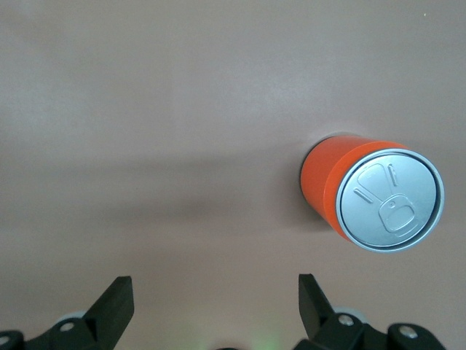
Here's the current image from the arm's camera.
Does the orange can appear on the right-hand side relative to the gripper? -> Yep
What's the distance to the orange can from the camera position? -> Roughly 0.423 metres
